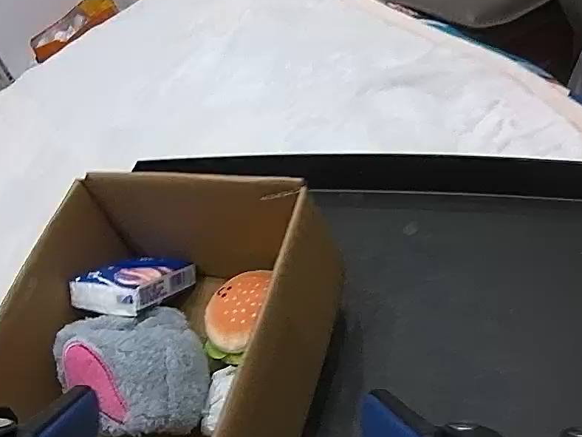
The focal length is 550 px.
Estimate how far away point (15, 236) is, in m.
0.515
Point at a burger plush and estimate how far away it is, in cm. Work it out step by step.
Position in the image: (233, 311)
Opposite edges: (215, 359), (247, 271)
Size in the image = √((247 − 215)² + (359 − 271)²) = 94 px
True size ≈ 5.5 cm
Depth = focal length × true size / size in the image = 550 × 5.5 / 94 = 32.2 cm
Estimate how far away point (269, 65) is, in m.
0.539
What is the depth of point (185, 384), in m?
0.281
